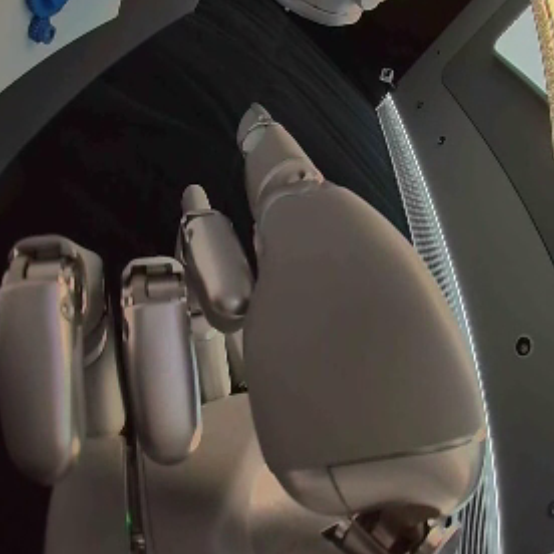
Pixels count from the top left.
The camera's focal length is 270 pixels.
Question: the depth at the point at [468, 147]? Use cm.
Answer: Maybe 151.9 centimeters.

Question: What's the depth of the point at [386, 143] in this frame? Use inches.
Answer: 91.0 inches from the camera.

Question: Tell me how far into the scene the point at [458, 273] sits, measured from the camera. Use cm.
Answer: Around 138.5 centimeters.

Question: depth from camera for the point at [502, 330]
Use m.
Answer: Estimated at 1.086 meters.

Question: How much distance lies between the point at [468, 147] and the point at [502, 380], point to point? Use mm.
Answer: They're about 1254 millimeters apart.

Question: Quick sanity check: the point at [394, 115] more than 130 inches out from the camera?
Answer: nope

